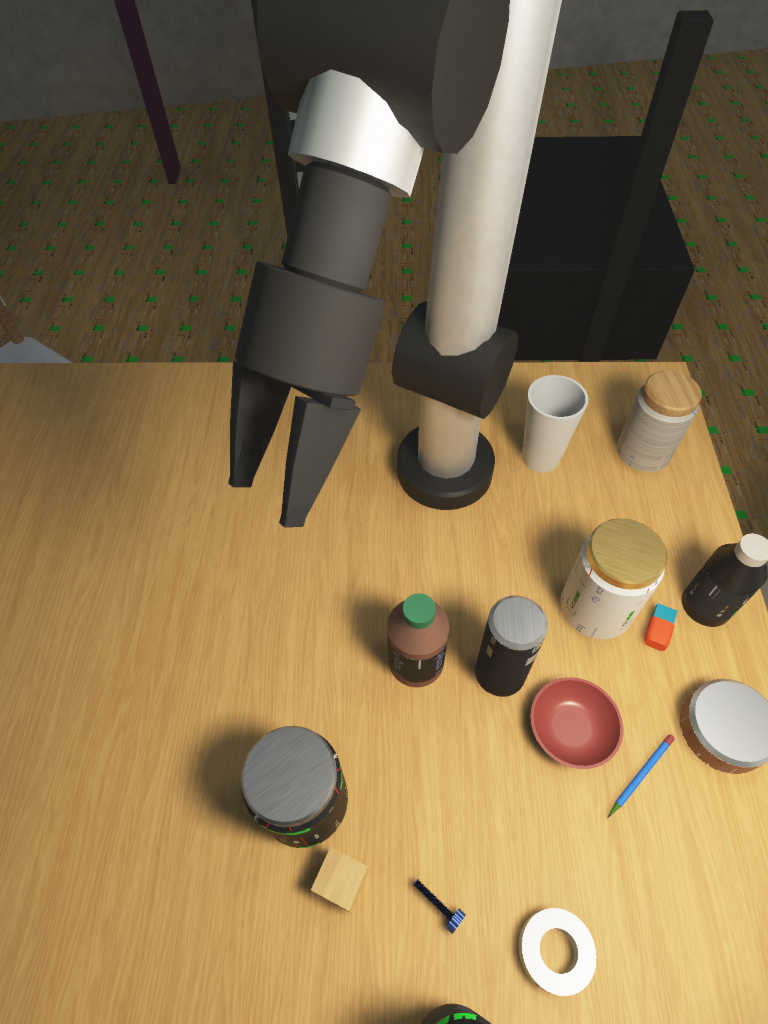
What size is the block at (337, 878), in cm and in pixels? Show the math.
True size ≈ 3.8 cm
Endpoints: (320, 869), (360, 890)
Apparent size = √((360 - 320)² + (890 - 869)²) = 45 px
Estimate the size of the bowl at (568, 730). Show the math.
True size ≈ 8.5 cm
Endpoints: (547, 753), (606, 693)
Apparent size = √((606 - 547)² + (753 - 693)²) = 84 px
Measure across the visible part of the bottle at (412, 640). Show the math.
True size ≈ 5.6 cm
Endpoints: (388, 640), (447, 640)
Apparent size = 447 - 388 = 59 px
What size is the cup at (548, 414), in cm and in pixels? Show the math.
True size ≈ 12.0 cm
Endpoints: (525, 464), (567, 377)
Apparent size = √((567 - 525)² + (464 - 377)²) = 97 px
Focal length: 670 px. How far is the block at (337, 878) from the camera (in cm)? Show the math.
Depth = focal length × true size / apparent size = 670 × 3.8 / 45 = 56.6 cm
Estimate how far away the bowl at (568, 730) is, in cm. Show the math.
Depth = focal length × true size / apparent size = 670 × 8.5 / 84 = 67.8 cm
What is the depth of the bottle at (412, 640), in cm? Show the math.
Depth = focal length × true size / apparent size = 670 × 5.6 / 59 = 63.6 cm
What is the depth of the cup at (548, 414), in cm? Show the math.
Depth = focal length × true size / apparent size = 670 × 12.0 / 97 = 82.9 cm
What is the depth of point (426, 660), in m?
0.639
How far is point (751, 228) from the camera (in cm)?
266.2
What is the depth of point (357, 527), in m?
0.812
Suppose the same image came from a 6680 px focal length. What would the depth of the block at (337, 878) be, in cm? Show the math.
Depth = focal length × true size / apparent size = 6680 × 3.8 / 45 = 564.1 cm
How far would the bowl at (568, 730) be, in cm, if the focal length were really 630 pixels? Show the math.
Depth = focal length × true size / apparent size = 630 × 8.5 / 84 = 63.8 cm
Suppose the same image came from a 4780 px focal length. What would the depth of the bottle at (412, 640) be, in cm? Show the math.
Depth = focal length × true size / apparent size = 4780 × 5.6 / 59 = 453.7 cm
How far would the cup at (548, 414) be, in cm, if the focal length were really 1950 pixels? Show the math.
Depth = focal length × true size / apparent size = 1950 × 12.0 / 97 = 241.2 cm
